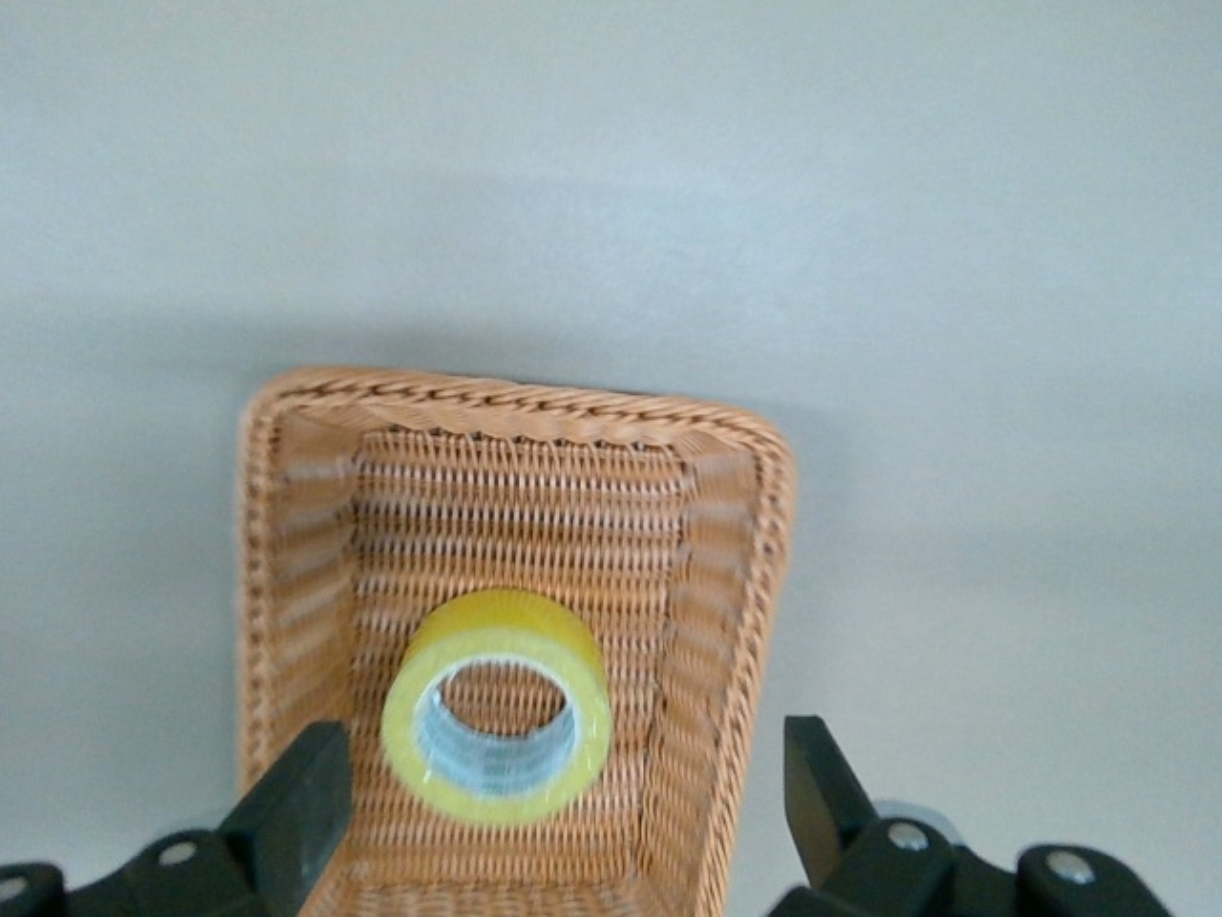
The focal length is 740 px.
**Question:** the tape located at (503,621), width
**Answer:** ~0.110 m.

**Question:** Estimate how far the basket located at (514,398) lies from the tape located at (503,621) in the physical scene.
**Answer:** ~0.115 m.

